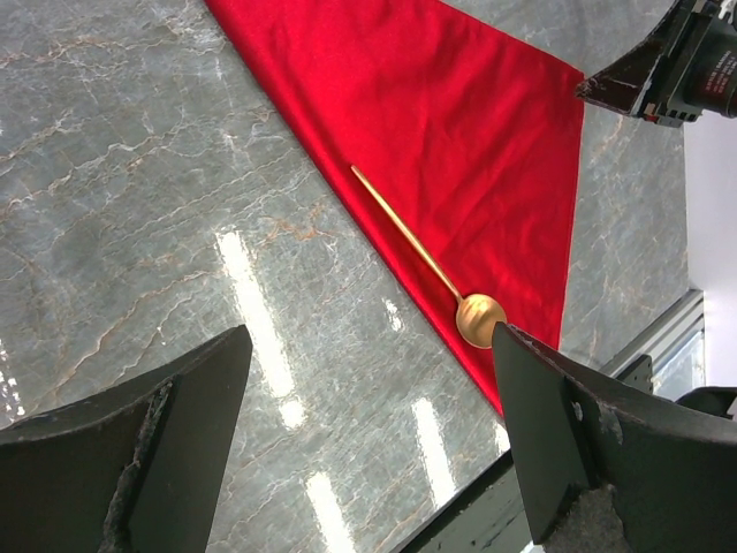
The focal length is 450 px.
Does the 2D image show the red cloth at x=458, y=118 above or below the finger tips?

above

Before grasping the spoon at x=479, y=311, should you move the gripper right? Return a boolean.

true

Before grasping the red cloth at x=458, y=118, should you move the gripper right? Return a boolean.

true

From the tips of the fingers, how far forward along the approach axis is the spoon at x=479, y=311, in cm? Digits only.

15.9

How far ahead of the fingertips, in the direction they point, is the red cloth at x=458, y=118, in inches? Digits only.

10.7

